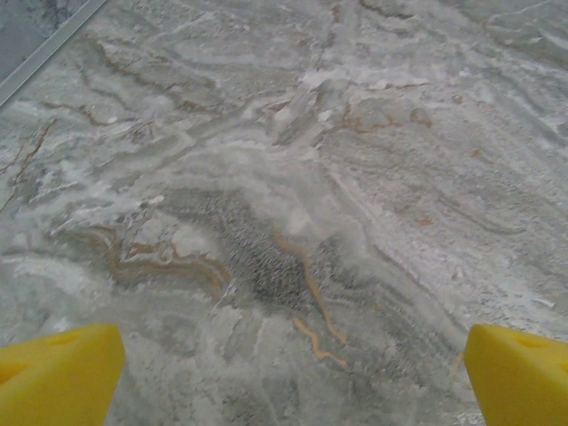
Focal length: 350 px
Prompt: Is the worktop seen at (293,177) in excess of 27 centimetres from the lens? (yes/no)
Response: no

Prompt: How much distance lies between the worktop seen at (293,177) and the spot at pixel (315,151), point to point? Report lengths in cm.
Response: 2.3 centimetres

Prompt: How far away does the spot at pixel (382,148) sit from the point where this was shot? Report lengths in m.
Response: 0.205 metres

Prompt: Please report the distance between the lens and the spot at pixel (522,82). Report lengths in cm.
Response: 24.2 centimetres

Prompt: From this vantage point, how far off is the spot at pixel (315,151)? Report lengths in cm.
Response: 20.1 centimetres

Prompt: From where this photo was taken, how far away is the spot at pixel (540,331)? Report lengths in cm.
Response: 15.8 centimetres

